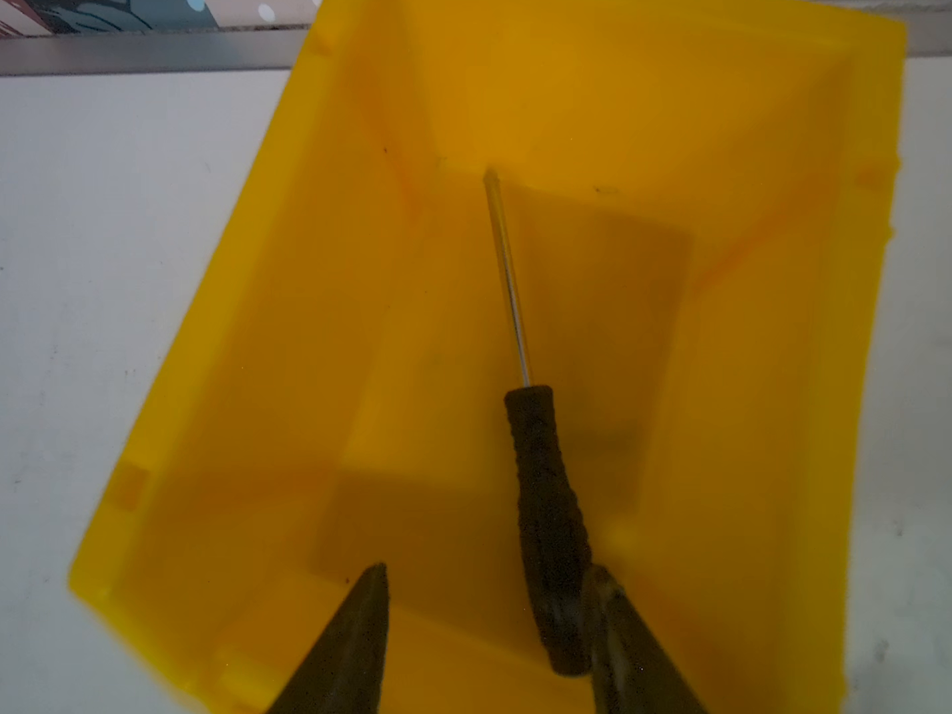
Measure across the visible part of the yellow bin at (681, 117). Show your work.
Real span ≈ 12.5 cm
Edges: (186, 315), (861, 382)
Apparent span = √((861 − 186)² + (382 − 315)²) = 678 px
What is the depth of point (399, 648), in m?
0.121
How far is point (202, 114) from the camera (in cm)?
18.8
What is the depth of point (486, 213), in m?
0.165
